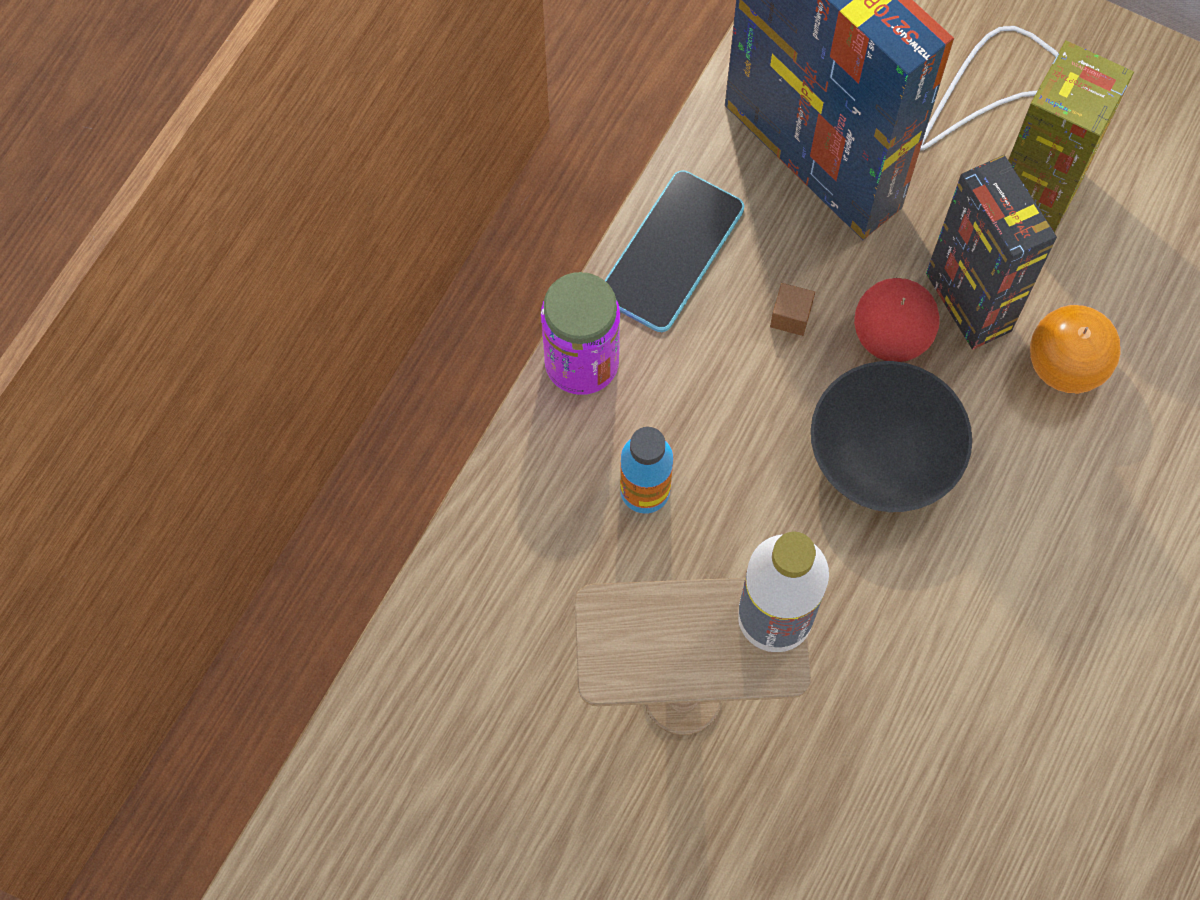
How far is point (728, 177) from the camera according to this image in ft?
6.142

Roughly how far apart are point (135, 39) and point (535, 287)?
71.8 cm

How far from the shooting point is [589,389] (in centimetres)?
177.8

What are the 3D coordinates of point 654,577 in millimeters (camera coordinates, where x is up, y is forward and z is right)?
(-113, 1733, 48)

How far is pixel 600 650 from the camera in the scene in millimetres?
1509

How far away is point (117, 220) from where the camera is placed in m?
1.725

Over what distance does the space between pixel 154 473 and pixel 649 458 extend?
0.663 m

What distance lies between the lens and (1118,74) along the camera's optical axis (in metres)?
1.695

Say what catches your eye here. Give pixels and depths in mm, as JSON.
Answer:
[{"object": "phone", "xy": [673, 250], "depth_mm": 1836}]

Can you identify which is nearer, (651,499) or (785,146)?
(651,499)

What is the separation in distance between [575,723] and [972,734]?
0.342 metres

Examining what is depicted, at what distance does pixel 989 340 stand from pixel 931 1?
1.216 feet

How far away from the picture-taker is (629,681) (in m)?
1.501

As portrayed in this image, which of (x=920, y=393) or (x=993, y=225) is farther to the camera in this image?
(x=920, y=393)

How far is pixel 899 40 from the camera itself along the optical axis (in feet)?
5.186

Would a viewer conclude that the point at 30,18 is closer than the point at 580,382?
No

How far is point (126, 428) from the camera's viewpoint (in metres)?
1.943

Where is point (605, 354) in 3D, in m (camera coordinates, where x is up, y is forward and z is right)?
(0.084, 1.720, 0.005)
